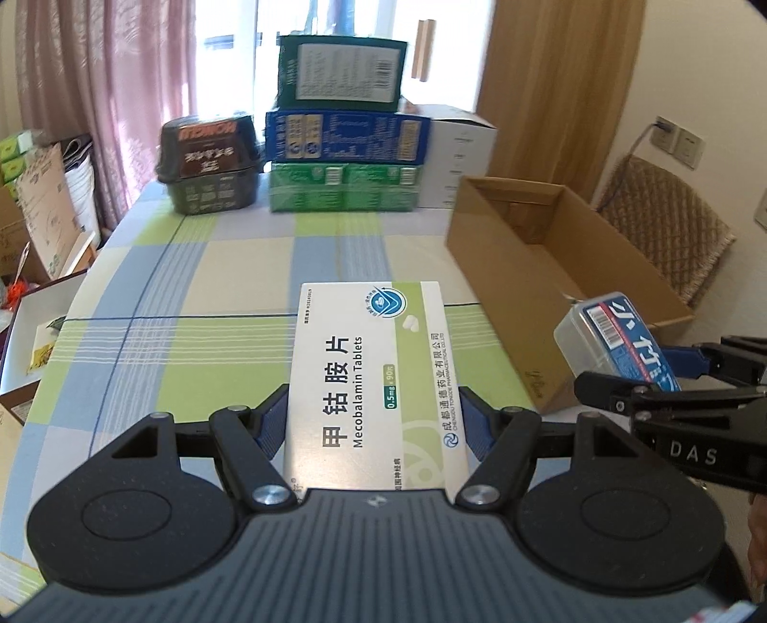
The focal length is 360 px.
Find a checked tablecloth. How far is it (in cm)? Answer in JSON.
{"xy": [192, 345], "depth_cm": 38.5}
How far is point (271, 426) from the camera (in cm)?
11.3
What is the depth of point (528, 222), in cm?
58.1
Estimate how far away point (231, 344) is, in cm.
39.4
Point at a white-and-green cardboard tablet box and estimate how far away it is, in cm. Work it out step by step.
Pixel: (373, 379)
Edges: (289, 384), (457, 389)
Size in pixels = √((457 - 289)² + (389 - 384)²) = 168 px
Actual size ≈ 6.8 cm
Depth = focal length · actual size / size in pixels = 360 · 6.8 / 168 = 14.6 cm
